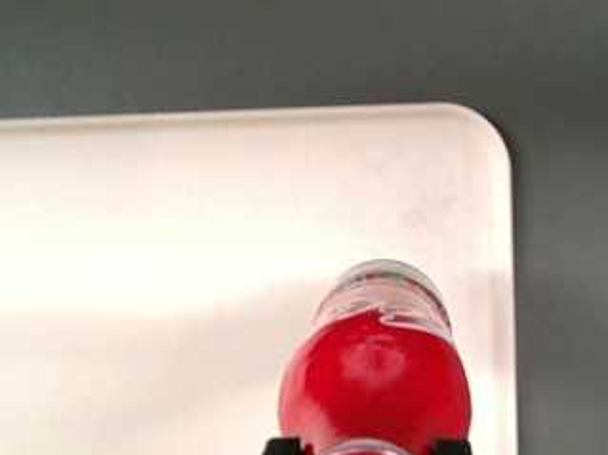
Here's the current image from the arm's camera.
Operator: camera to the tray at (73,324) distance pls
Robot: Close to 0.419 m.
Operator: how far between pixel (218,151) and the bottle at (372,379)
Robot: About 0.261 m.
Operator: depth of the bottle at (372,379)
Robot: 0.159 m.
